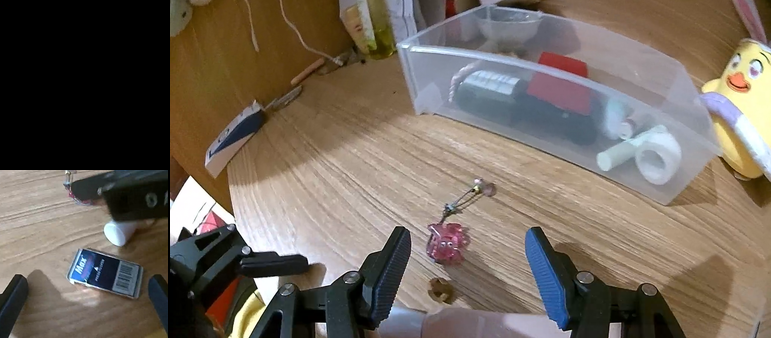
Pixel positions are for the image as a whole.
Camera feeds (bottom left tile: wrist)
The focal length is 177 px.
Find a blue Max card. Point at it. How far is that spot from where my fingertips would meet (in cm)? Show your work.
Where the fingertips would meet: at (87, 276), depth ≈ 13.1 cm
Blue Max card: at (105, 273), depth ≈ 12.7 cm
Ahead = object depth − fingertip depth = 12.7 − 13.1 = -0.4 cm
Right of the fingertips ≈ 1.3 cm
Down from the fingertips ≈ -0.3 cm
Straight-line distance = √(ahead² + right² + down²) = √((-0.4)² + 1.3² + (-0.3)²) = 1.4 cm
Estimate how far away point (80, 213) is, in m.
0.169
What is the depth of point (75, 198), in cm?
18.1
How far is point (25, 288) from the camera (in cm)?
11.2
